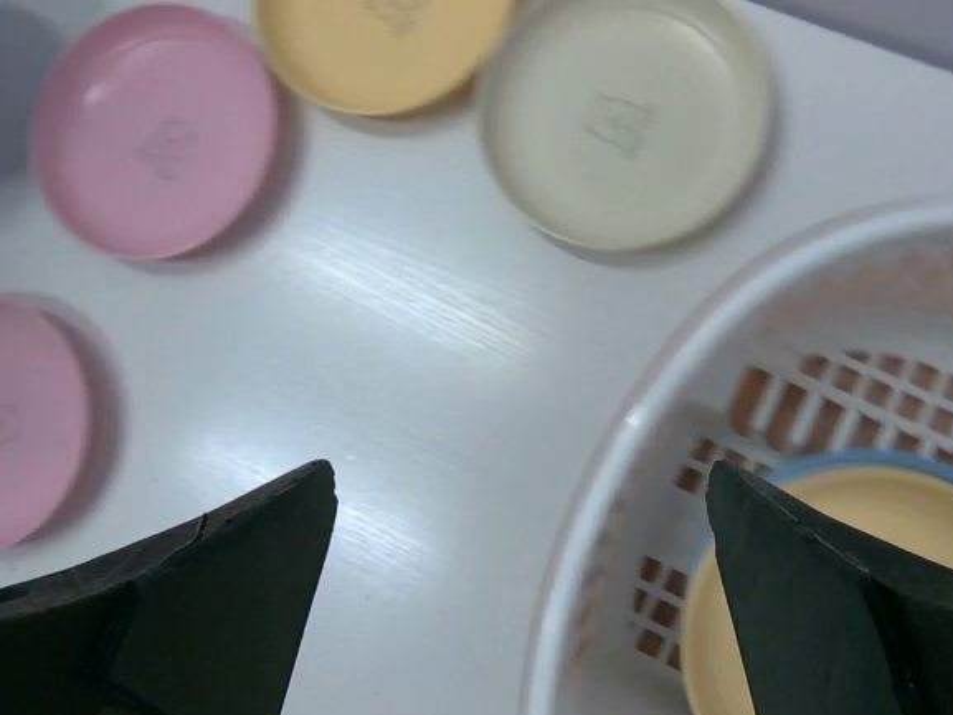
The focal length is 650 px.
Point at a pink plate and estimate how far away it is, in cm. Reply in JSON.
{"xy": [157, 132], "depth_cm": 50.3}
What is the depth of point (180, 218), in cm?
49.8
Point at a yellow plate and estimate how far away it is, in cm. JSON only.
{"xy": [942, 514], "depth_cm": 34.3}
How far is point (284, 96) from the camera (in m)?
0.493
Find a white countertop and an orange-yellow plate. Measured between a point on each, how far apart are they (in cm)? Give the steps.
White countertop: at (413, 331), depth ~ 46.9 cm
Orange-yellow plate: at (380, 42), depth ~ 47.9 cm
Offset in the image plane ~ 21.8 cm
Depth offset = 47.9 - 46.9 = 1.0 cm
Distance = sqrt(offset in the image plane**2 + depth offset**2) = sqrt(21.8**2 + 1.0**2) = 21.8 cm
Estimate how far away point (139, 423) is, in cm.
49.3
